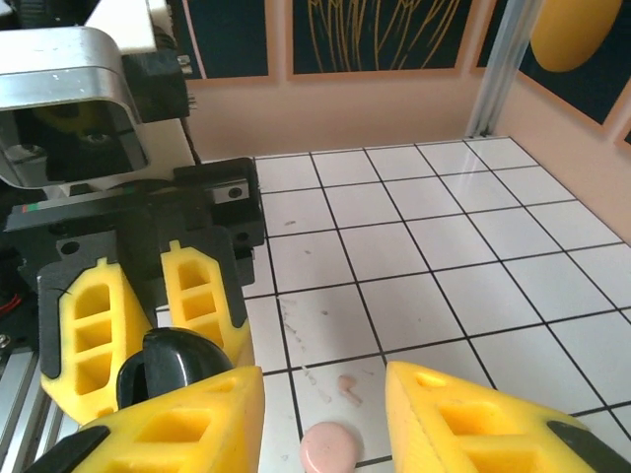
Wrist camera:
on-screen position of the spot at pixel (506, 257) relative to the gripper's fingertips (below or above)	Above.
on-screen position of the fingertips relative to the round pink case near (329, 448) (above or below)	Above.
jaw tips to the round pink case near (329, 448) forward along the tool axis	15 centimetres.
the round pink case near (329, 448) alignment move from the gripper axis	Right 1 centimetre and down 23 centimetres.
